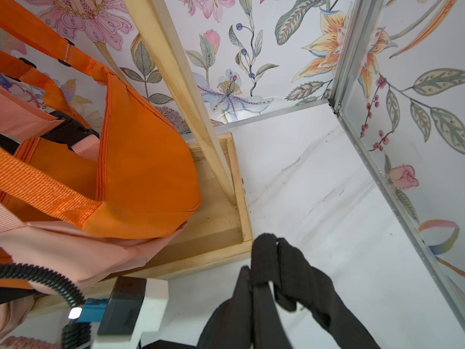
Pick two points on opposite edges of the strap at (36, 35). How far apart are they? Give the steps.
Actual size ≈ 3.2 cm
Endpoints: (30, 45), (45, 23)
Size in pixels = √((45 − 30)² + (45 − 23)²) = 27 px
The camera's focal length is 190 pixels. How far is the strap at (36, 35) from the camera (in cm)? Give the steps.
Depth = focal length × actual size / size in pixels = 190 × 3.2 / 27 = 22.5 cm
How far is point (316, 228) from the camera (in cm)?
36.3
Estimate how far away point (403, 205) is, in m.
0.410
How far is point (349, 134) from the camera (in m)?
0.483
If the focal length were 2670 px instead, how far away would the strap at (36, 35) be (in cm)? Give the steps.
Depth = focal length × actual size / size in pixels = 2670 × 3.2 / 27 = 316.4 cm
